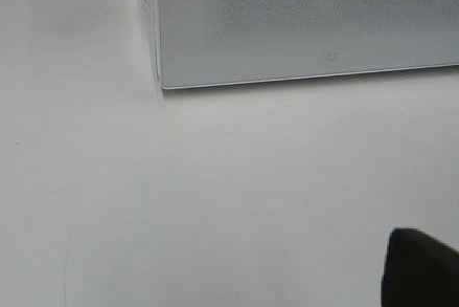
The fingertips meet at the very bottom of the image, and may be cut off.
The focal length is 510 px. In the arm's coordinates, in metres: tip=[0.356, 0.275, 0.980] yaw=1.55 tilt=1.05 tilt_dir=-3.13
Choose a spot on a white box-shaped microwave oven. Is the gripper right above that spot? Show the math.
White box-shaped microwave oven: at (244, 9)
Going straight down, the gripper lands: below the image
Gap right in the image ≈ 0.054 m
Gap up in the image ≈ 0.362 m
Image right, in the arm's axes = (cos(yaw), sin(yaw)) = (cos(1.55), sin(1.55)) = (0.021, 1.000)
Image up, in the arm's axes = (-sin(yaw), cos(yaw)) = (-1.000, 0.021)
Move = gap right × image right + gap up × image up = 0.054 × (0.021, 1.000) + 0.362 × (-1.000, 0.021) = (-0.361, 0.062) m
Target = tip + move = (0.356, 0.275) + (-0.361, 0.062) = (-0.005, 0.337) m
Distance to move = √((-0.361)² + 0.062²) = 0.366 m
Lined up (within 0.02 m)? 0.366 ≥ 0.02, so no
